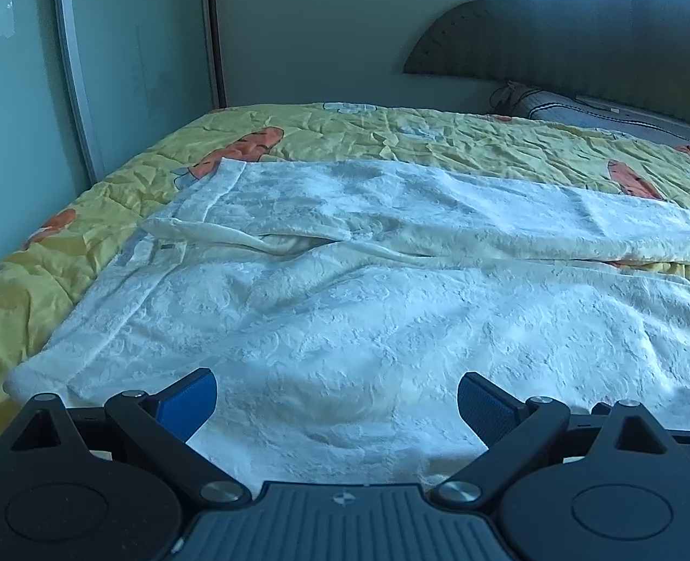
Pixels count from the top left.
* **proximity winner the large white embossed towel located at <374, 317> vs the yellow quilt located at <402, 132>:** the large white embossed towel
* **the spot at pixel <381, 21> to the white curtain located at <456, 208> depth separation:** 0.90 m
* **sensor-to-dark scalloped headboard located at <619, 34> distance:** 1.06 m
